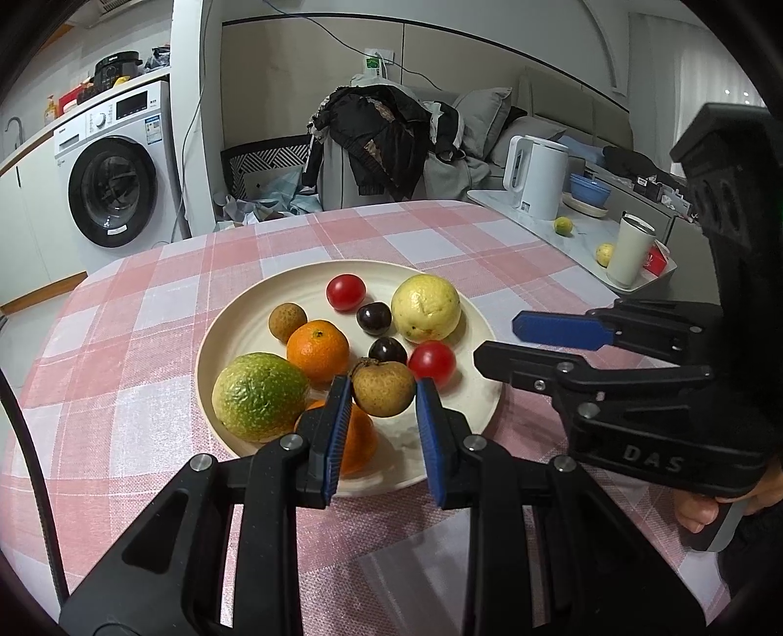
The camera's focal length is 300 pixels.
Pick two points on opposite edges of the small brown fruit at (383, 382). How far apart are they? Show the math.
Actual span: about 2.3 cm
Edges: (379, 416), (386, 362)
Span in the image = sqrt((386 - 379)^2 + (416 - 362)^2) = 54 px
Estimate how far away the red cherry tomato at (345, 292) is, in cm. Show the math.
Actual span: about 3.1 cm
Edges: (326, 292), (365, 292)
Span in the image = 365 - 326 = 39 px
Depth = focal length * actual span / span in the image = 300 * 3.1 / 39 = 23.8 cm
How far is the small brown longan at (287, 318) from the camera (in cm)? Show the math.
Actual span: about 2.7 cm
Edges: (272, 334), (299, 306)
Span in the image = sqrt((299 - 272)^2 + (334 - 306)^2) = 39 px
Depth = focal length * actual span / span in the image = 300 * 2.7 / 39 = 20.8 cm
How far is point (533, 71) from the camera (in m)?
1.403
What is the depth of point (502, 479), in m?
0.062
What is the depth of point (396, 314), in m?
0.198
